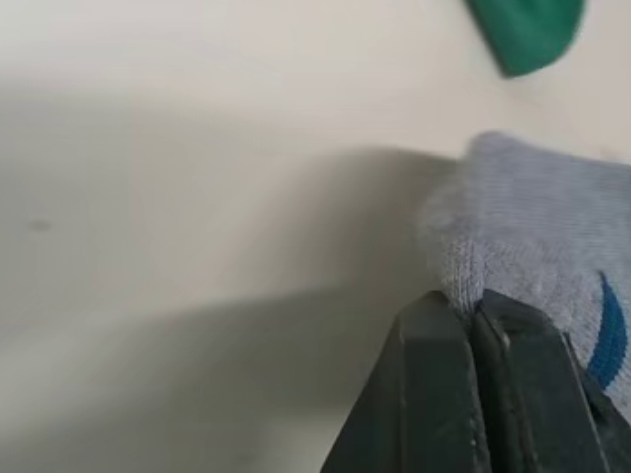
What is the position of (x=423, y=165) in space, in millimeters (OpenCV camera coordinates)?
(24, -16, 156)

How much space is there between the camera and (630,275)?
136 mm

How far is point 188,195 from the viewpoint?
115 mm

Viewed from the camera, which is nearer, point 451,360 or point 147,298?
point 451,360

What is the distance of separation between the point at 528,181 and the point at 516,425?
65 millimetres

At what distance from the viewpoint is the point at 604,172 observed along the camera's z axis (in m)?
0.138

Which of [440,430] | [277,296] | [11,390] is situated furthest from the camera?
[277,296]

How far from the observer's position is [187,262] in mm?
111

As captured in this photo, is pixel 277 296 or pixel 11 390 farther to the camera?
pixel 277 296

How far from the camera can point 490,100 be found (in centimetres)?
18.8

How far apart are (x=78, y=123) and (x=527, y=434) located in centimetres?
7.7

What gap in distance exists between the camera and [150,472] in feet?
0.326

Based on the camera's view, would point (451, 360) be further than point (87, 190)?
No

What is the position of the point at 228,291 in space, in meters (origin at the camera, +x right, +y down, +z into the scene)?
(-0.013, 0.009, 0.114)

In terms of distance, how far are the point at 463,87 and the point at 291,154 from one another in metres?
0.069

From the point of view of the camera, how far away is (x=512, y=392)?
67 mm

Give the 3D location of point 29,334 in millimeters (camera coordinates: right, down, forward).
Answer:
(-36, 12, 94)

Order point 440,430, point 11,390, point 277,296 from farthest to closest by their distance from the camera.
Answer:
1. point 277,296
2. point 11,390
3. point 440,430

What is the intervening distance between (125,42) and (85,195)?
0.090 feet

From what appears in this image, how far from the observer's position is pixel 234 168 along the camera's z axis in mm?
123

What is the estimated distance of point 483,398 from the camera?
0.072 meters

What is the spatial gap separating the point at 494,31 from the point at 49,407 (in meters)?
0.152

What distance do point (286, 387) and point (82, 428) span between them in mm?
33
